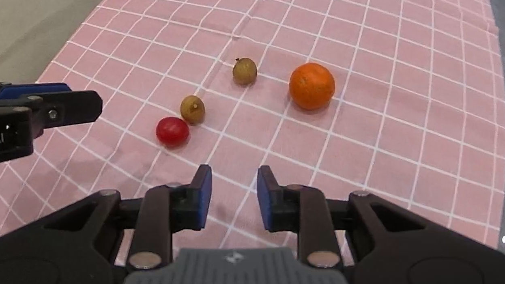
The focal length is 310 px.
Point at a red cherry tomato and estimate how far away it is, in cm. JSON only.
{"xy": [173, 132], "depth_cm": 27.3}
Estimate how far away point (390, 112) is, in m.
0.277
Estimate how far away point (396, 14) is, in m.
0.345
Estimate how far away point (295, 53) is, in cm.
32.8
